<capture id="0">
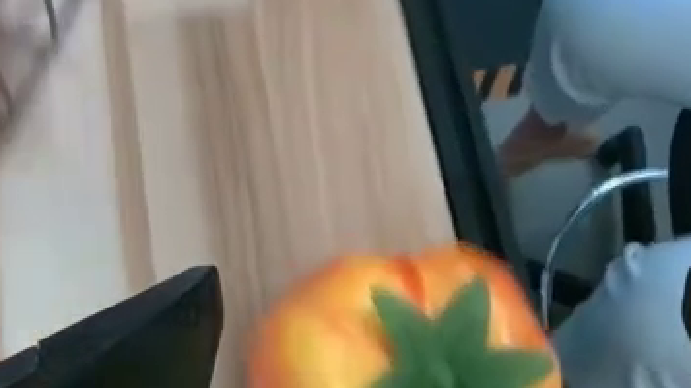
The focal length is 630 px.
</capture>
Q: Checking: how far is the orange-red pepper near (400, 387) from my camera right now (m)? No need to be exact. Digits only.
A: 0.14
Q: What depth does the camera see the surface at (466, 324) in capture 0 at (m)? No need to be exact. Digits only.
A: 0.14
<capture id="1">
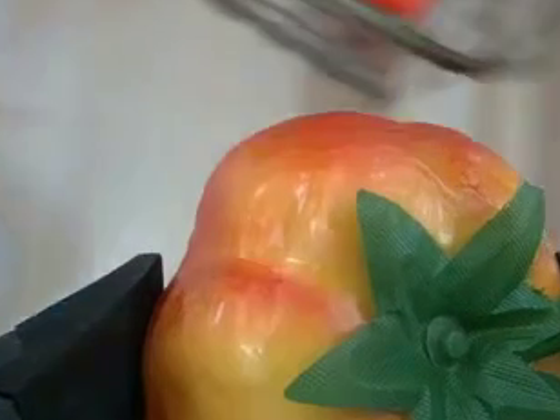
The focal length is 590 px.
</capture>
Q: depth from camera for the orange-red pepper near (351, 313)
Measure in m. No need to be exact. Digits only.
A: 0.09
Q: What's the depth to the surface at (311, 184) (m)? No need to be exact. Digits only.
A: 0.09
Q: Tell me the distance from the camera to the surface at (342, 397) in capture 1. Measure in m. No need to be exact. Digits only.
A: 0.08
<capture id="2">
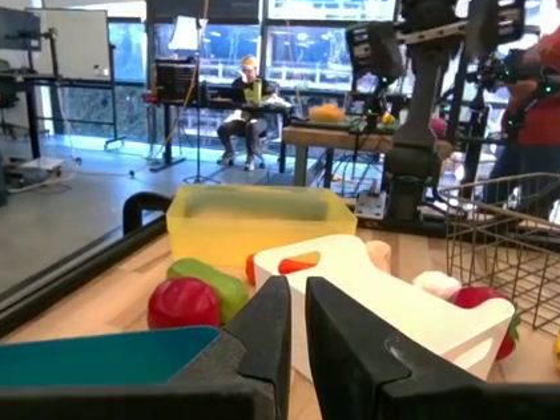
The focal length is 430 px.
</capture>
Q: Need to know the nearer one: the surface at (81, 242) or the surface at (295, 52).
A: surface at (81, 242)
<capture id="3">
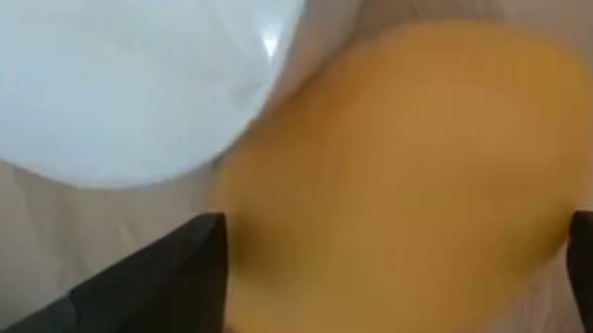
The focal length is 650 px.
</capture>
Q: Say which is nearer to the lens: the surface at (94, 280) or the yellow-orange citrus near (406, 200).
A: surface at (94, 280)
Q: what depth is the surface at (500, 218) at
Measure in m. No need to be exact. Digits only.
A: 0.11
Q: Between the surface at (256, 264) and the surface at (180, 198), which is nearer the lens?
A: surface at (256, 264)
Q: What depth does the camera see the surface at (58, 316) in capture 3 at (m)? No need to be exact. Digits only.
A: 0.07
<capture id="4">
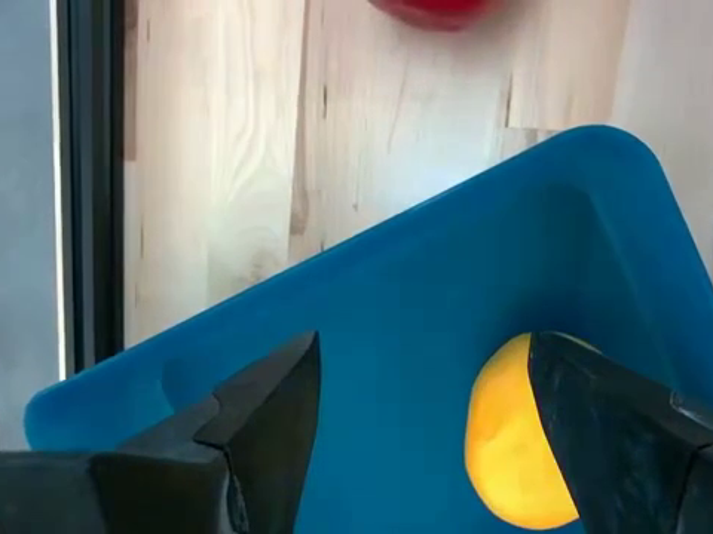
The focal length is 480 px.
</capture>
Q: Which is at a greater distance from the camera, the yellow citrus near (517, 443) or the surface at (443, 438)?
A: surface at (443, 438)
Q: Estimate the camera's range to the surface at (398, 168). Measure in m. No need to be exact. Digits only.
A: 0.21
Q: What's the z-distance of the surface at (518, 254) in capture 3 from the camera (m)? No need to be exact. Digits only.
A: 0.11
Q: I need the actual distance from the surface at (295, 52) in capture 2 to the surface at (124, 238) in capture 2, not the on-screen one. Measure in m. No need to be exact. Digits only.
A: 3.68
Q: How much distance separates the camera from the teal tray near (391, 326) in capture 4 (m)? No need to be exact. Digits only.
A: 0.22
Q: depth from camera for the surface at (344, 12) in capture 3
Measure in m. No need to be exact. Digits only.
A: 0.14
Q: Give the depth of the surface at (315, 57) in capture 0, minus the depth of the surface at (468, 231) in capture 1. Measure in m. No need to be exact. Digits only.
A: 0.13
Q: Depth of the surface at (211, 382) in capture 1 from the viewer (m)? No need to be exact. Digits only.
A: 0.08
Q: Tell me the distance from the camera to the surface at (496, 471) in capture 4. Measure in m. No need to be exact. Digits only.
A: 0.18
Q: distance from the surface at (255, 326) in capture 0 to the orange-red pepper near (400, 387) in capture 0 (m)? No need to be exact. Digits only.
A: 0.07
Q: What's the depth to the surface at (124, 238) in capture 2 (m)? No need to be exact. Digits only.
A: 0.60
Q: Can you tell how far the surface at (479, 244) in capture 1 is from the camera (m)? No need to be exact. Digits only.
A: 0.08
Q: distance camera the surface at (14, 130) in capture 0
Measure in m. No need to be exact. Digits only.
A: 0.21
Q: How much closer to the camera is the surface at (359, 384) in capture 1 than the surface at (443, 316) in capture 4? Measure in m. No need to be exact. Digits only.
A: 0.13
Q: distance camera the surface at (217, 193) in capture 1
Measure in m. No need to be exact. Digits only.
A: 0.10
